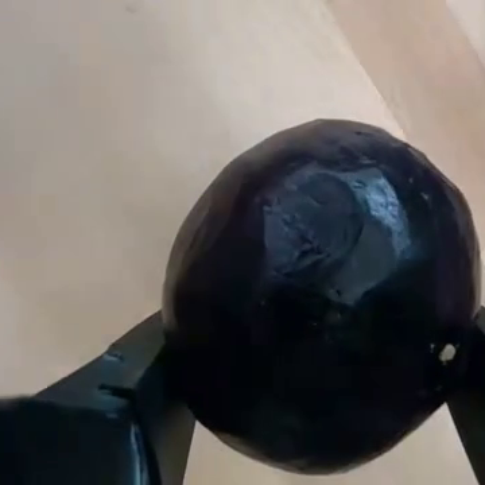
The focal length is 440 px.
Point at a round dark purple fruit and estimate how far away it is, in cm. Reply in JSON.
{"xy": [321, 288], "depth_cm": 7.3}
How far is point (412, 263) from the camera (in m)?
0.074
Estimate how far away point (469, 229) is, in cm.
8.3
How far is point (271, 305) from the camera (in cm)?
7.4
